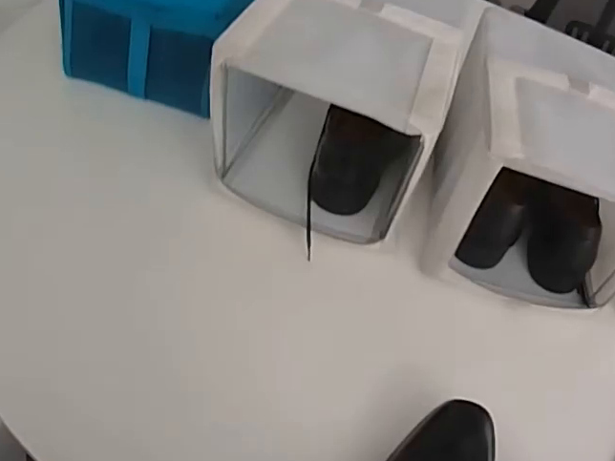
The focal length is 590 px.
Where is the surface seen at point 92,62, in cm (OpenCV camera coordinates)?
(-28.2, -20.3, 69.5)

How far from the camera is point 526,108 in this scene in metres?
0.546

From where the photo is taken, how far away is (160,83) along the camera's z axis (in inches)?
27.50

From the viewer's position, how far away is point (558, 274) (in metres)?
0.656

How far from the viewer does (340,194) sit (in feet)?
2.086

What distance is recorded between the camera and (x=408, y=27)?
603mm

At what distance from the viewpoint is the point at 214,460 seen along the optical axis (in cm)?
45.4

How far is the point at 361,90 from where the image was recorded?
20.78 inches

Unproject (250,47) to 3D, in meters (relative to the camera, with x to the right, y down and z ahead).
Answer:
(-0.056, -0.167, 0.524)

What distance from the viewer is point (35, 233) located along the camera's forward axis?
58.6cm

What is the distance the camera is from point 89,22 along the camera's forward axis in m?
0.655
